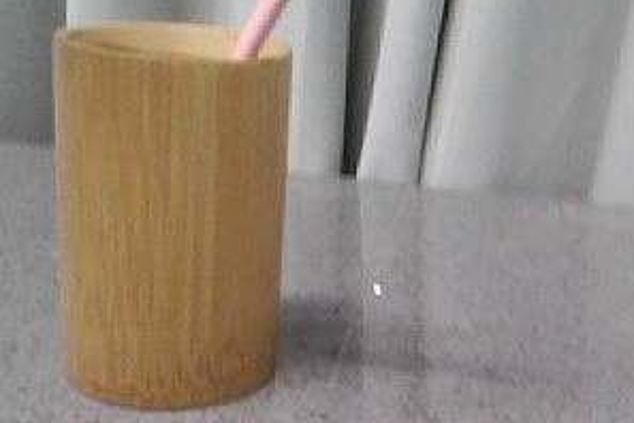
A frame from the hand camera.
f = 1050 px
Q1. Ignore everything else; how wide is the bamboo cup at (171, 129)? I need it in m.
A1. About 0.075 m

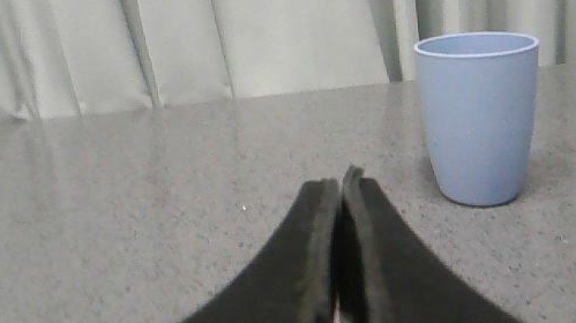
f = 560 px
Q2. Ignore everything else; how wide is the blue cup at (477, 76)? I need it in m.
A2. About 0.067 m

